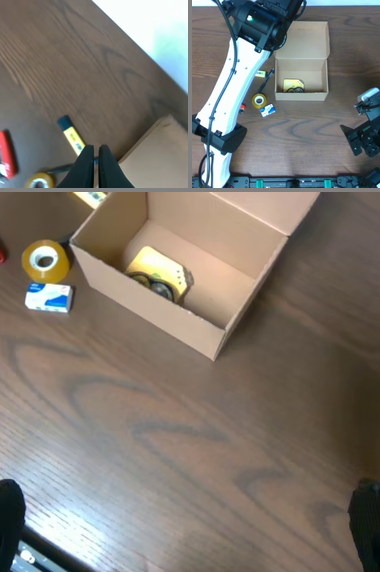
**Moving forward 0.2 m along where it's aimed, does the hand stay short of the container at pixel x=153, y=308?
Options: Yes | No**
Yes

**Does the end effector have to travel left to line up with the container at pixel x=153, y=308?
Options: No | Yes**
Yes

